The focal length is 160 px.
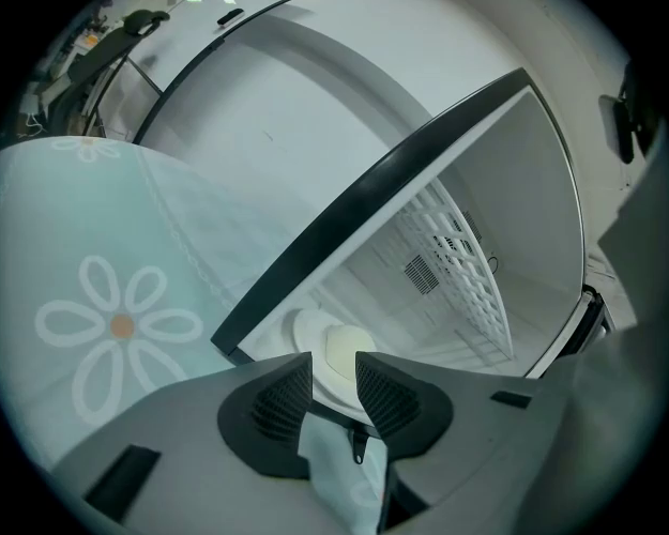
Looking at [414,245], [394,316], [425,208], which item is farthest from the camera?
[394,316]

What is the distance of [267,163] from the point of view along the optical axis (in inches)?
19.26

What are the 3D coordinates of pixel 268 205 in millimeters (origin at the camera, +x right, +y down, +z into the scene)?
(-234, -217, 528)

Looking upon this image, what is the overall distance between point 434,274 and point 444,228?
187 millimetres

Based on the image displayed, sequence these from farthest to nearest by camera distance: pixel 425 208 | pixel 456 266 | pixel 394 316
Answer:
pixel 394 316 → pixel 456 266 → pixel 425 208

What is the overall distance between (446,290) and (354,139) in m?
0.552

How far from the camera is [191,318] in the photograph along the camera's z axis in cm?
13.9

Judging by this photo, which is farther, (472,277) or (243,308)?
(472,277)

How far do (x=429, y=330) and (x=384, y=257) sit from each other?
0.222 metres

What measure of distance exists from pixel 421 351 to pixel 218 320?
42.9cm

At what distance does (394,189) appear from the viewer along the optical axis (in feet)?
0.274

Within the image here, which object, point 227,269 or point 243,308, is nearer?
point 243,308

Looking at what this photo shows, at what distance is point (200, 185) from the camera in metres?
0.336

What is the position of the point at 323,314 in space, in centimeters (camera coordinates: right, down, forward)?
(-1.6, 6.7, 22.6)

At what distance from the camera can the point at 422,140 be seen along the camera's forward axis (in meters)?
0.074

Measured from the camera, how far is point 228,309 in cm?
18.9

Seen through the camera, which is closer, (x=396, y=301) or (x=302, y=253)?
(x=302, y=253)

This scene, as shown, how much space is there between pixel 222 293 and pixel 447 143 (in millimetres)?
282

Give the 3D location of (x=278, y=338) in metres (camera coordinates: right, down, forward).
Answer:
(-0.053, 0.068, 0.142)

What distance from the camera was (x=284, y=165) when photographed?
1.623ft

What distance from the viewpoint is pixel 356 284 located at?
31.4cm

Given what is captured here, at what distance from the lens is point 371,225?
0.090 meters

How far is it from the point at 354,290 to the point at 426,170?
0.259 meters
